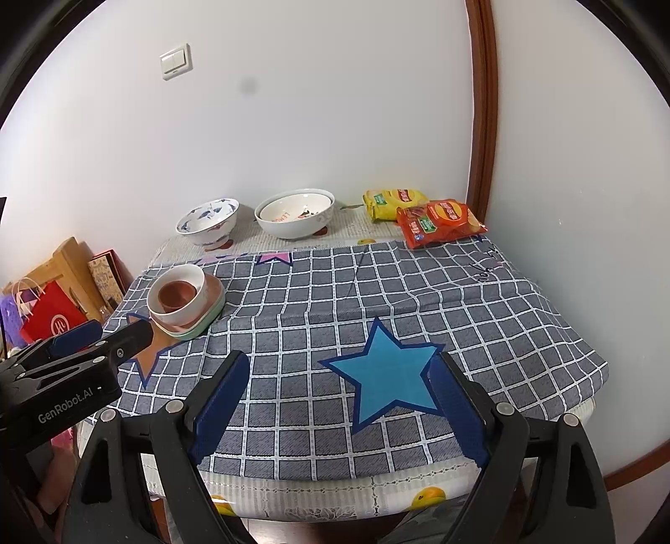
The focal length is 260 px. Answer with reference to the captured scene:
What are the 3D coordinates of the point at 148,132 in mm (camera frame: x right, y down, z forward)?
(-547, -437, 486)

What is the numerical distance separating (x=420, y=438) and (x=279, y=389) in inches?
7.53

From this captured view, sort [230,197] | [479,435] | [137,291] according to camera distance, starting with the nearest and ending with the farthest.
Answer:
[479,435] → [137,291] → [230,197]

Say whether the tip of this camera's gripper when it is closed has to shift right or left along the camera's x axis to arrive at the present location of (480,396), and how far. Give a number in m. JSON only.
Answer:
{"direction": "right", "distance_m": 0.051}

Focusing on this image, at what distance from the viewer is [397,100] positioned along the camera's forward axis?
537 mm

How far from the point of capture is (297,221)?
52.9 centimetres

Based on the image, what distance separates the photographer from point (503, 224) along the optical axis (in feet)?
2.05

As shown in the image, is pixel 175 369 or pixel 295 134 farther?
pixel 295 134

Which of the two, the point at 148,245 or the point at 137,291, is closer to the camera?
the point at 137,291

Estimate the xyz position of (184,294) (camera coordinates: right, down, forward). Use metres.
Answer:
(-0.282, 0.017, 0.407)

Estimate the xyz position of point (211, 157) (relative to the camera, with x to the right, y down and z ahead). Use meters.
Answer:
(-0.352, -0.349, 0.583)

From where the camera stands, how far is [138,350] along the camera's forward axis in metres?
0.12

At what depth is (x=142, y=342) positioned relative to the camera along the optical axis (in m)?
0.13

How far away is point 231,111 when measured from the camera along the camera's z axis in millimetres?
511

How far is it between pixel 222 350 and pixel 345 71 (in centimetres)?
67.4

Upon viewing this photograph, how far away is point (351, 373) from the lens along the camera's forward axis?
0.33m

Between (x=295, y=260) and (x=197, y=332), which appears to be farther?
(x=295, y=260)

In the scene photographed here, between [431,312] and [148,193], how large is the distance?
33.06 inches

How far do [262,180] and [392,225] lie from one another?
14.70 inches

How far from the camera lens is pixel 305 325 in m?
0.39

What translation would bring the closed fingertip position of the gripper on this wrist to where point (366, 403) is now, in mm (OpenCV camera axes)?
(32, 110, 168)

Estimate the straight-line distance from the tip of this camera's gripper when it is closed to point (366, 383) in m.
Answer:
0.21

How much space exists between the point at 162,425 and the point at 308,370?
287mm

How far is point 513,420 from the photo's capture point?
6.4 centimetres

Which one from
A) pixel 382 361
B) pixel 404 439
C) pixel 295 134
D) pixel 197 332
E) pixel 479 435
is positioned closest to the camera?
pixel 479 435

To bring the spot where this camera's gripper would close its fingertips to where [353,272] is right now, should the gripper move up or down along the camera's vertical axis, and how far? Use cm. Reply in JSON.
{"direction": "up", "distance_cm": 6.0}

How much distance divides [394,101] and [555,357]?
673 millimetres
